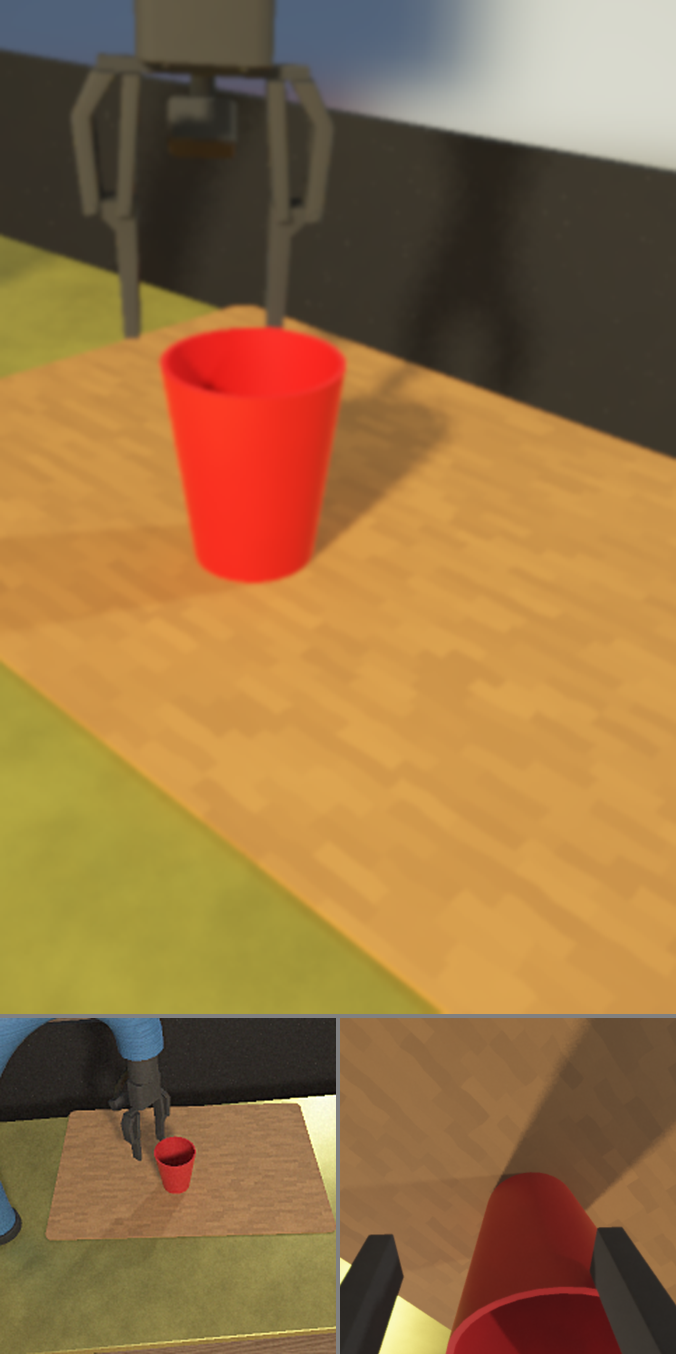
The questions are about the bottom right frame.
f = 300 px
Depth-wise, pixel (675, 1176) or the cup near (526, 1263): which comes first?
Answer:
The cup near (526, 1263).
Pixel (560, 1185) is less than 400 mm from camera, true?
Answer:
Yes.
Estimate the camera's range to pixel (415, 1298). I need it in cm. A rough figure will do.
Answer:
Around 25 cm.
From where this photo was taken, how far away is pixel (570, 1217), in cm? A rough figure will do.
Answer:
Around 14 cm.
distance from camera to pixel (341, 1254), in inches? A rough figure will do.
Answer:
Around 9 in.
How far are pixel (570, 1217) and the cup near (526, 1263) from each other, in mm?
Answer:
Around 42 mm.
